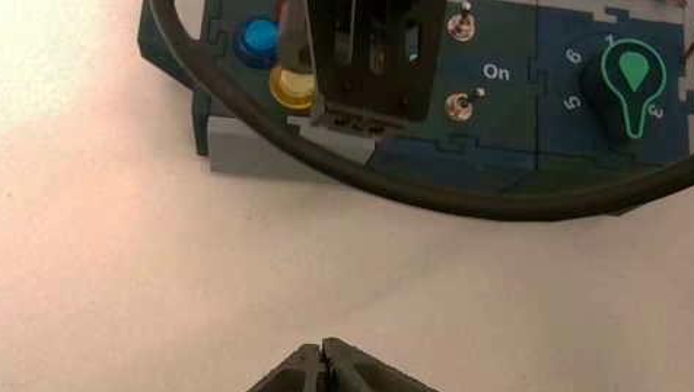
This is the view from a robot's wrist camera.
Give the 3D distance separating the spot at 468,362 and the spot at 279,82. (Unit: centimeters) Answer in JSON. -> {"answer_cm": 23.2}
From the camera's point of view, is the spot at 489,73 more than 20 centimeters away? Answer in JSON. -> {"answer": true}
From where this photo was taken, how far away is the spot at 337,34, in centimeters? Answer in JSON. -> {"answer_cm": 24.2}
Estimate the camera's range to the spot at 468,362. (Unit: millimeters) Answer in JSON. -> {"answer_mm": 444}
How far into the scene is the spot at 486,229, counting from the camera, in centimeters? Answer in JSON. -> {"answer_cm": 47.4}
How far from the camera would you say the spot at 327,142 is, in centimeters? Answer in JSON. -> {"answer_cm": 37.7}
